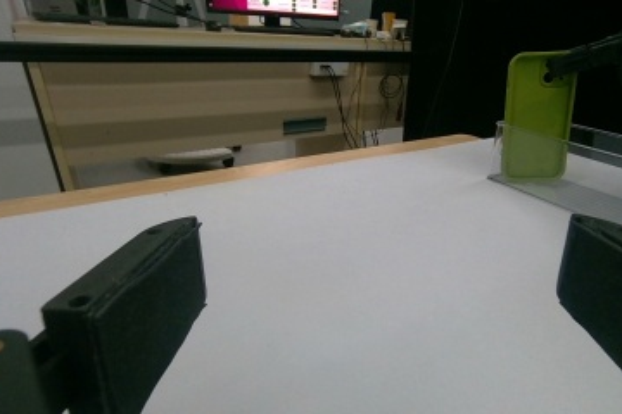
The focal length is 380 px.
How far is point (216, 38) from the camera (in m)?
1.278
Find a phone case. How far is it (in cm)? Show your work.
Location: (539, 94)
Opposite edges: (534, 178), (543, 53)
Size in pixels = √((543 − 534)² + (178 − 53)²) = 125 px
True size ≈ 15.0 cm
Depth = focal length × true size / size in pixels = 380 × 15.0 / 125 = 45.6 cm
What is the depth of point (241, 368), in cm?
19.5
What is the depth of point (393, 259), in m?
0.298
